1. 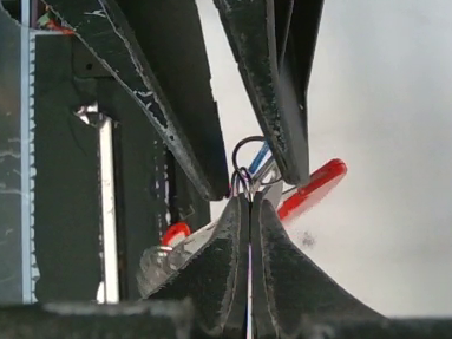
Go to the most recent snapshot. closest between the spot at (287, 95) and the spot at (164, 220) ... The spot at (287, 95)
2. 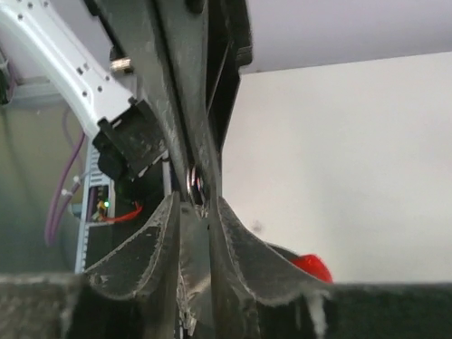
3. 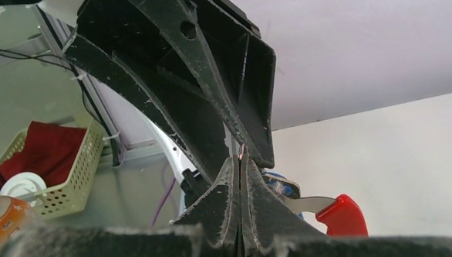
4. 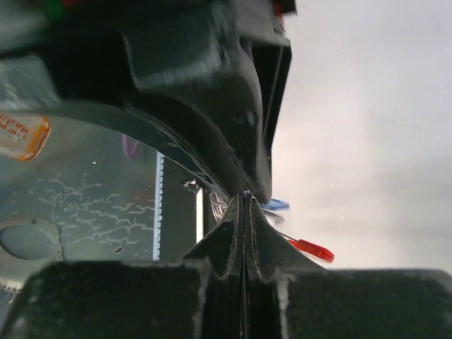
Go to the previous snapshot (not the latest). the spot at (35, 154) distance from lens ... 0.79 m
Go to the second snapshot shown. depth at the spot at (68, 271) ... 0.48 m
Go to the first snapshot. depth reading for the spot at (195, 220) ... 0.47 m
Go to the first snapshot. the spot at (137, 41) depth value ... 0.13 m
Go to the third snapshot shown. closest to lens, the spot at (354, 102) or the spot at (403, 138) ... The spot at (403, 138)
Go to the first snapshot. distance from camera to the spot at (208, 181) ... 0.15 m
